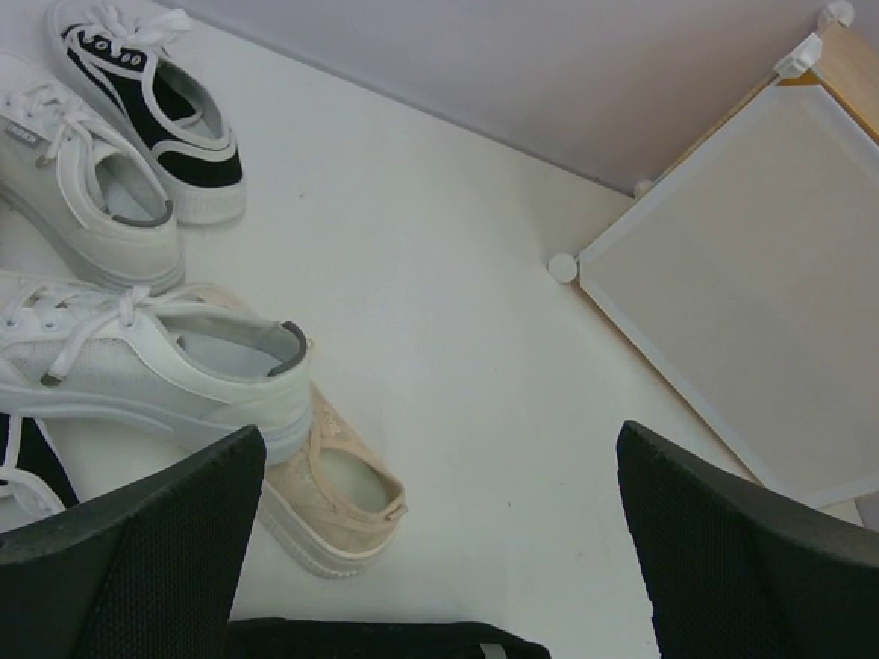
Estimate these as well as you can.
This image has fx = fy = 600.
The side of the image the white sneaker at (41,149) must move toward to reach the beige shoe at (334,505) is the right.
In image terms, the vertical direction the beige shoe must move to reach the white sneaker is up.
